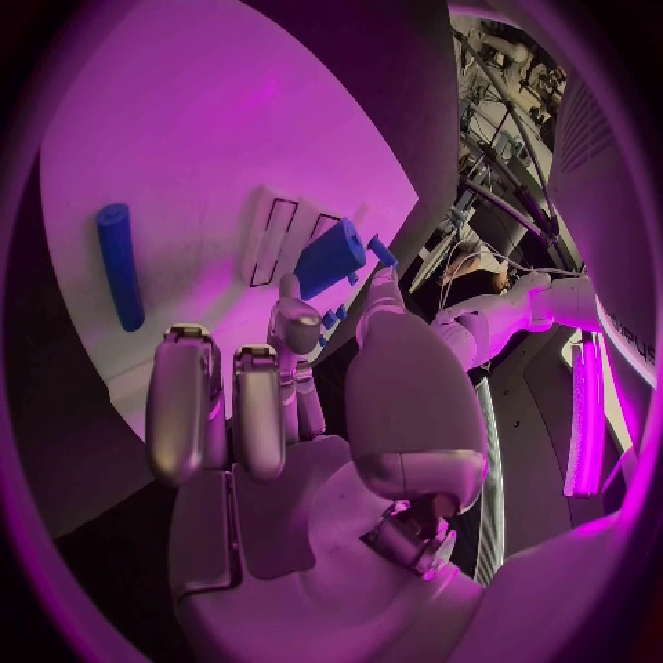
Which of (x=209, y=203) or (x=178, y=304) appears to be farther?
(x=178, y=304)

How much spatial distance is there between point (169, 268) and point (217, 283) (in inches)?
1.41

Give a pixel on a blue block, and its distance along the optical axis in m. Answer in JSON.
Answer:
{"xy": [332, 257], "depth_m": 0.122}

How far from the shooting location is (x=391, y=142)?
0.13 metres

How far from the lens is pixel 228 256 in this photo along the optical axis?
0.340 feet

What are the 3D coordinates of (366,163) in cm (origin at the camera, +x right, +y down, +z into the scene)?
(3.4, -11.4, 13.2)

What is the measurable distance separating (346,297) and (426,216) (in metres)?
0.26

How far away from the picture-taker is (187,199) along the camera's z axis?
6.4 centimetres

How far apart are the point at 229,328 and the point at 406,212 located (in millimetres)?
287

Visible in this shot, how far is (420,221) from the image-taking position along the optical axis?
0.36 m

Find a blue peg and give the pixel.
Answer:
(120, 264)

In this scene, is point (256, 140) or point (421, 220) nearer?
point (256, 140)

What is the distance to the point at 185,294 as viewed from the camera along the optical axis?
0.10 metres

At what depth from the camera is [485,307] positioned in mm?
281

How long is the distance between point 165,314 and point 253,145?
3.65 inches

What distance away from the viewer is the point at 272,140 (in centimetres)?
7.4

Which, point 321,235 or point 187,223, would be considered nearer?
point 187,223

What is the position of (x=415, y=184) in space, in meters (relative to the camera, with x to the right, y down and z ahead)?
(0.129, -0.171, 0.221)

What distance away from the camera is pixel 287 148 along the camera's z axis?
0.274 feet
